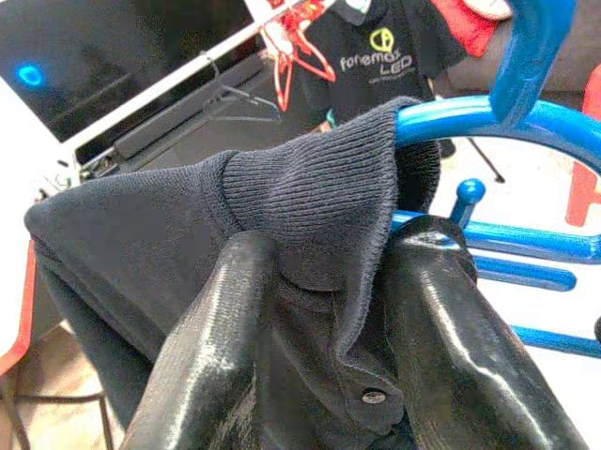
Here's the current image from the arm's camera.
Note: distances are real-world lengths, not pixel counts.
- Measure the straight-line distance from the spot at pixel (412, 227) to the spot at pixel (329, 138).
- 2.7 cm
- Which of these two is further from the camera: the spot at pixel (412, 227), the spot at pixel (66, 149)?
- The spot at pixel (66, 149)
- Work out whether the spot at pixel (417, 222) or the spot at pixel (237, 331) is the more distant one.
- The spot at pixel (417, 222)
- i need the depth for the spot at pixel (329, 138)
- 8.4 cm
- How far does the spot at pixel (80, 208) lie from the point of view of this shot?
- 15.1 cm
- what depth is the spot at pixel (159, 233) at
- 13.3 cm
